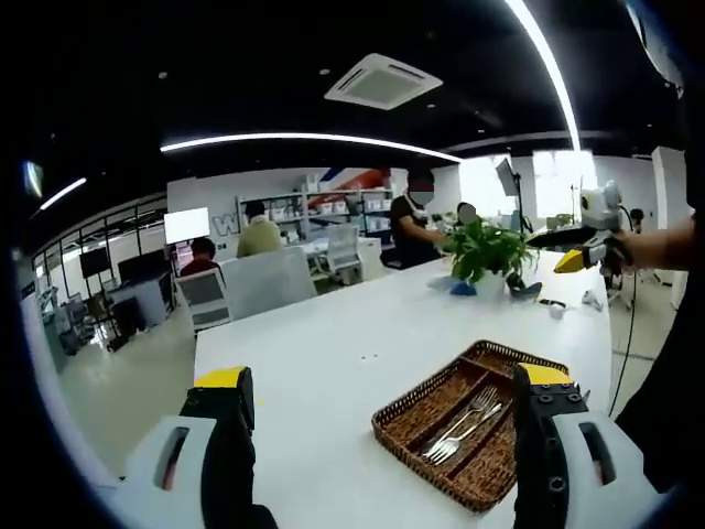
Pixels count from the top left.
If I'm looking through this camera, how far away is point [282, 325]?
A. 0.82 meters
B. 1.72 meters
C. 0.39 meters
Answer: A
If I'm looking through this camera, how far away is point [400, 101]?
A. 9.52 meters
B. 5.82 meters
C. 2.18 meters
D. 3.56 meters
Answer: C
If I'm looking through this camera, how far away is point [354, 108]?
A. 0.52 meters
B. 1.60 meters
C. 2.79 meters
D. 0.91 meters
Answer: C
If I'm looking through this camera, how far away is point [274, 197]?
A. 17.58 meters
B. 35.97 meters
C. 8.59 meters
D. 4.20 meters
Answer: D
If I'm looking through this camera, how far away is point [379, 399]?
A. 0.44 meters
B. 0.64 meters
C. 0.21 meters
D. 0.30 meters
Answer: A
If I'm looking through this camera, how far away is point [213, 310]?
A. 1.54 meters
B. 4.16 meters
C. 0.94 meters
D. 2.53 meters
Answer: A
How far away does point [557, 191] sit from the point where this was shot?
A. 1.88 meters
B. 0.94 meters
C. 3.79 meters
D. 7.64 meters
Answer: C
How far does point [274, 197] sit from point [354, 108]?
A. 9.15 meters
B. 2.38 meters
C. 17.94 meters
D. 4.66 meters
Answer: B
